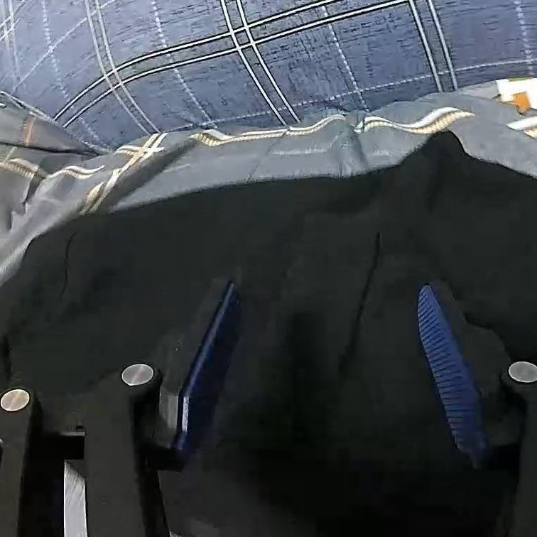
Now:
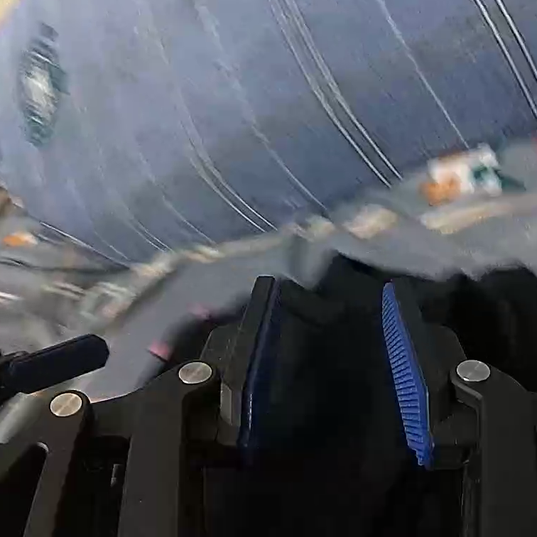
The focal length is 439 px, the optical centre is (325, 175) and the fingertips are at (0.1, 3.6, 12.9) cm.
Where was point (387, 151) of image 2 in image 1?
[455, 57]
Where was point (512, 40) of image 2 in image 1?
out of view
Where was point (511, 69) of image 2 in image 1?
out of view
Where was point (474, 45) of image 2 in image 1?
out of view
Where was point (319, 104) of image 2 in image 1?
out of view
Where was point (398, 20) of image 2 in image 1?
out of view
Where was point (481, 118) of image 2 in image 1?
out of view
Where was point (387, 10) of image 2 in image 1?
out of view
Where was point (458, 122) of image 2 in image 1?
[532, 46]
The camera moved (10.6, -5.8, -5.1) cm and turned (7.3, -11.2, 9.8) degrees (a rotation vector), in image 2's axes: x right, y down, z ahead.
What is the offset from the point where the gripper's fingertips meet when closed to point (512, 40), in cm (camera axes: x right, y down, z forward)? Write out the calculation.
Same point in image 1: out of view, so can't triangulate
Depth by eye ≈ 30.6 cm
Right of the camera ≈ 14.4 cm
Down from the camera ≈ -10.4 cm
Offset = (right, down, depth) - fingertips = (14.4, -10.4, 30.6) - (0.1, 3.6, 12.9) = (14.3, -14.0, 17.7) cm
Between the fingers? no
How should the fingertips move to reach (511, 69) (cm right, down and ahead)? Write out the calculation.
Same point in image 1: out of view, so can't triangulate
Depth by eye ≈ 31.5 cm
Right of the camera ≈ 14.5 cm
Down from the camera ≈ -8.3 cm
Offset = (right, down, depth) - fingertips = (14.5, -8.3, 31.5) - (0.1, 3.6, 12.9) = (14.4, -11.9, 18.6) cm
Between the fingers? no
